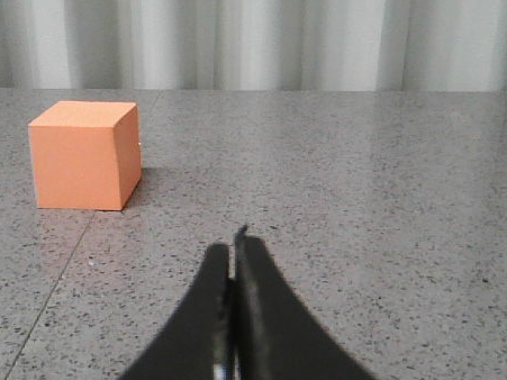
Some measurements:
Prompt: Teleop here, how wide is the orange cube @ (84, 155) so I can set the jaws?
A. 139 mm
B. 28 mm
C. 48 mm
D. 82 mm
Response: D

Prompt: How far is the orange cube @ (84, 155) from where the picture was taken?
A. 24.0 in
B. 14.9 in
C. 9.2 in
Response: B

